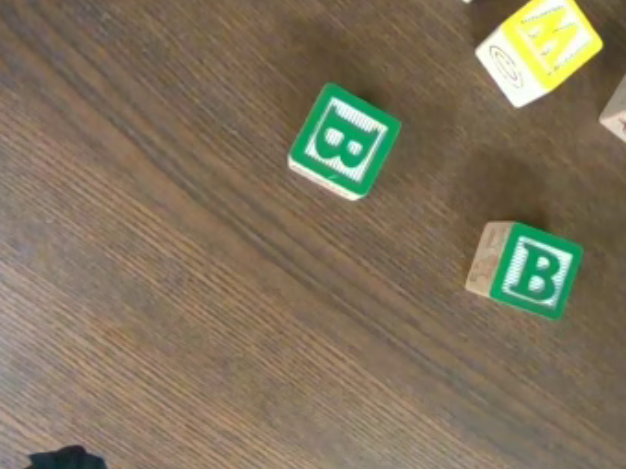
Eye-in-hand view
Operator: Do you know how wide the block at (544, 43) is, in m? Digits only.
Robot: 0.040
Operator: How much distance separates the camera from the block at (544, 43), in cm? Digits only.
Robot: 21.6
